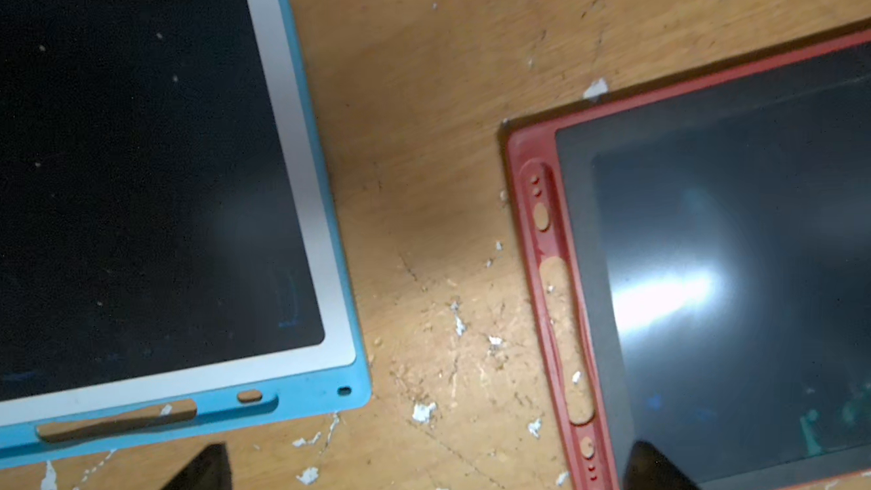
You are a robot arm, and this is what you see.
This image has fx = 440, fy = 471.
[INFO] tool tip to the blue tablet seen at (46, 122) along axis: 67 millimetres.
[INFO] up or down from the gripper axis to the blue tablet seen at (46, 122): Up.
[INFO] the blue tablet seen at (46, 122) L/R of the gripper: Left.
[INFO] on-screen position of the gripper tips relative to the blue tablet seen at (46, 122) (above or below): Below.
